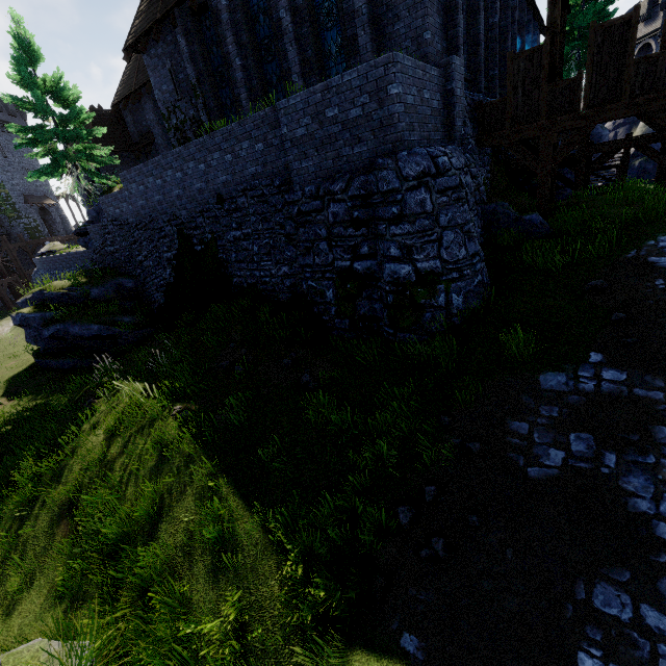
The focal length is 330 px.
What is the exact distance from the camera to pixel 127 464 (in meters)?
7.62

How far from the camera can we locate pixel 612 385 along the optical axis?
532 cm

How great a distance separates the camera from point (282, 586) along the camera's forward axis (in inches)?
186

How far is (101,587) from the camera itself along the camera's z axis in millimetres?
5707

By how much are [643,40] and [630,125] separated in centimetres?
1020

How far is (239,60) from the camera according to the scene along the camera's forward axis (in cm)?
1386

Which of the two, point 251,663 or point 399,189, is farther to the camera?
point 399,189

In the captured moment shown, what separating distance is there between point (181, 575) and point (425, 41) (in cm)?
1494

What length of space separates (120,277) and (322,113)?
1390cm

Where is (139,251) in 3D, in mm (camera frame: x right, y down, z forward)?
(-9501, -4021, 16391)

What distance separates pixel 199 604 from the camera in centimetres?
497

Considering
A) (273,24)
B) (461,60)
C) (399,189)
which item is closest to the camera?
(399,189)

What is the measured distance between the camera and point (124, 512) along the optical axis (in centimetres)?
628

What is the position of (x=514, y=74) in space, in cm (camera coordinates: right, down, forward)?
(599, -854, 1099)

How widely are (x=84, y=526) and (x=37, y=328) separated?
14.4 meters

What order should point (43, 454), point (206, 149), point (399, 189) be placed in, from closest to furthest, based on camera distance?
point (399, 189), point (43, 454), point (206, 149)

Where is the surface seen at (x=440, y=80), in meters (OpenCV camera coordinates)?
(2.97, -6.96, 9.19)

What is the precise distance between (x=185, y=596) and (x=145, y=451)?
3.53 meters

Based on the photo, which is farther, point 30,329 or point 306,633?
point 30,329

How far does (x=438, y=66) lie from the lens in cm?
943

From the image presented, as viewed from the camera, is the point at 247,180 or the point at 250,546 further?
the point at 247,180

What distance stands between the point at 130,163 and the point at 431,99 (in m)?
25.5

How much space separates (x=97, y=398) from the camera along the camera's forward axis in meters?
11.0
